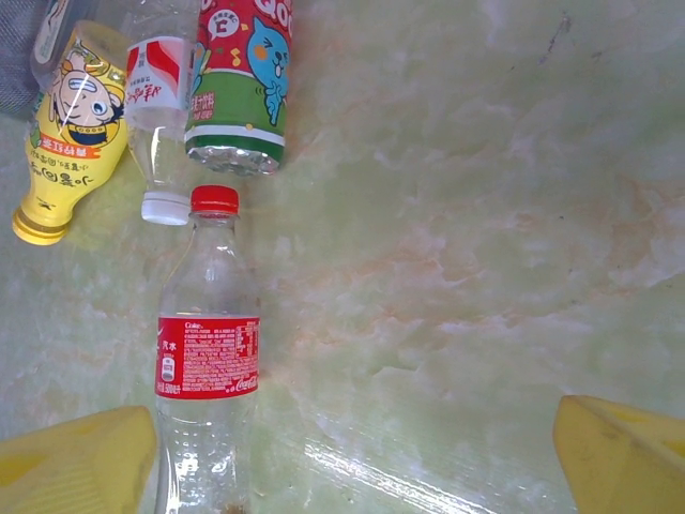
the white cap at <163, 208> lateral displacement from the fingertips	5 inches left
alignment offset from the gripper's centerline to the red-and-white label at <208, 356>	3 inches left / 3 inches down
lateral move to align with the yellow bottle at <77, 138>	8 inches left
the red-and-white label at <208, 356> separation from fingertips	6 inches
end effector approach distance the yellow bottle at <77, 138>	10 inches
